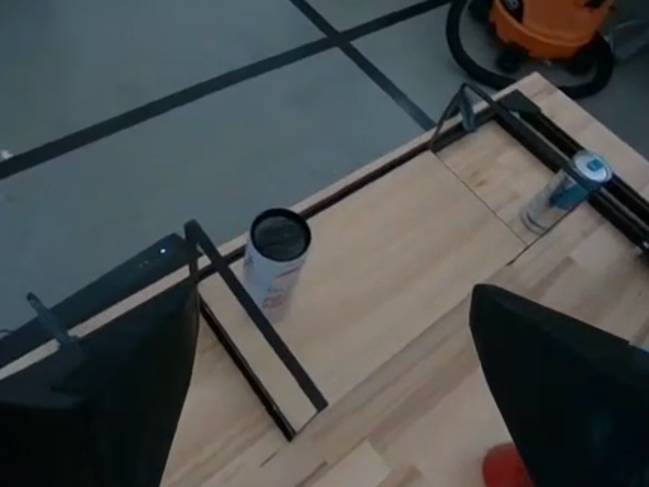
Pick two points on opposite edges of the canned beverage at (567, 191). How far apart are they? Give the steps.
True size ≈ 14.2 cm
Edge pixels: (530, 229), (601, 158)
Size in the image = √((601 − 530)² + (229 − 158)²) = 100 px
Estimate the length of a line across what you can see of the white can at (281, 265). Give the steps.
True size ≈ 5.0 cm
Edge pixels: (246, 256), (300, 270)
Size in the image = √((300 − 246)² + (270 − 256)²) = 56 px
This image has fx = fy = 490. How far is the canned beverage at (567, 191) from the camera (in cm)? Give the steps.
Depth = focal length × true size / size in the image = 490 × 14.2 / 100 = 69.6 cm
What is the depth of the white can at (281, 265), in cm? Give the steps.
Depth = focal length × true size / size in the image = 490 × 5.0 / 56 = 43.8 cm
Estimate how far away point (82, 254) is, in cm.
149.1
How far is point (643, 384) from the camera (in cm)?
6.4
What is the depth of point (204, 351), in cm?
57.0
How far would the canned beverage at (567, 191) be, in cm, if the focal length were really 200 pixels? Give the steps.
Depth = focal length × true size / size in the image = 200 × 14.2 / 100 = 28.4 cm
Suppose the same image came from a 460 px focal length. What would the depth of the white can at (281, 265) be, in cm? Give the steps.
Depth = focal length × true size / size in the image = 460 × 5.0 / 56 = 41.1 cm
